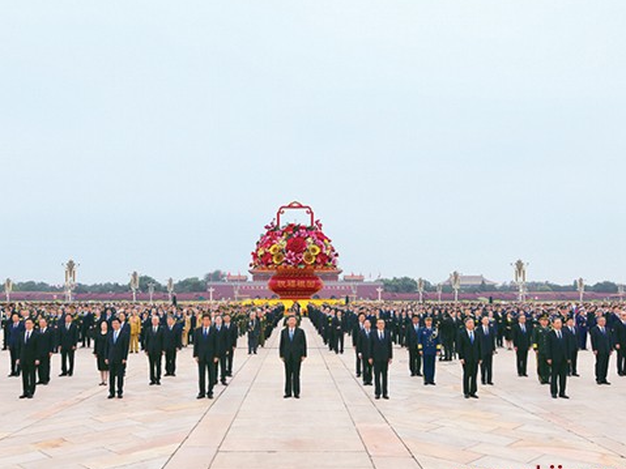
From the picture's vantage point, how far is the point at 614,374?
1784 cm

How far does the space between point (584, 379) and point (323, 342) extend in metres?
16.3

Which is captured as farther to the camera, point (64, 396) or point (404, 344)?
point (404, 344)

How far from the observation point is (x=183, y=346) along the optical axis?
27.4 meters

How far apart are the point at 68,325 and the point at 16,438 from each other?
8.75 metres

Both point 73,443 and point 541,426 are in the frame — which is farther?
point 541,426

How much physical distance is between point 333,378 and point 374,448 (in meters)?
8.08

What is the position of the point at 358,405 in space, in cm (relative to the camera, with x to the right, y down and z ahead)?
(94, 352, 1202)

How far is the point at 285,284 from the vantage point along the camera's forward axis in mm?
53432

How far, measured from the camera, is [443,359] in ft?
71.3

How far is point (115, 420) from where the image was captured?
10528 mm

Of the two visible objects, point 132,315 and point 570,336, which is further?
point 132,315

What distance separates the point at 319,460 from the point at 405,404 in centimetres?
489

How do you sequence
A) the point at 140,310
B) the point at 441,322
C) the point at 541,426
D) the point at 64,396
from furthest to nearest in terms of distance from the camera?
the point at 140,310 > the point at 441,322 > the point at 64,396 > the point at 541,426

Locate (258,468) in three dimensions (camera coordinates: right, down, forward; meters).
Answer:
(-0.70, 2.97, 7.35)

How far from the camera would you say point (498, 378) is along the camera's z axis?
1698 cm

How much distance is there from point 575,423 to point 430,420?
2.59 m

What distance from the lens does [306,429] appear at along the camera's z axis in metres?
9.70

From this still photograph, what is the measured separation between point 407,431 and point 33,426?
6439 mm

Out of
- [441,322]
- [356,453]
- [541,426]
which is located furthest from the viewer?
[441,322]

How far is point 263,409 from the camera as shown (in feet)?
37.6

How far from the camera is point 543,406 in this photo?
40.5 feet

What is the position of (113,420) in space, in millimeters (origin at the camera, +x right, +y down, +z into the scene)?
(-3667, 3409, 10526)
